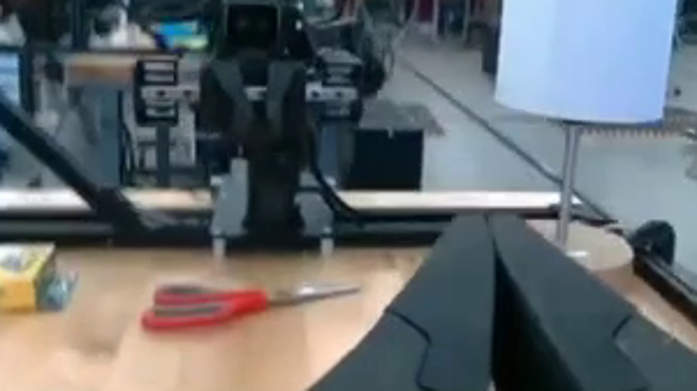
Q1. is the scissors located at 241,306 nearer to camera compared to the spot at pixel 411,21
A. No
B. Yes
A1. B

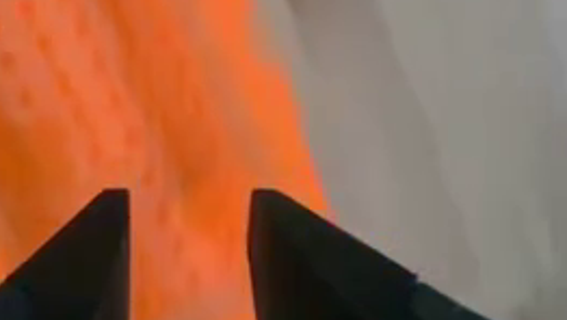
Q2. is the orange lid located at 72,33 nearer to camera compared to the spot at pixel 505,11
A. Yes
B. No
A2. A

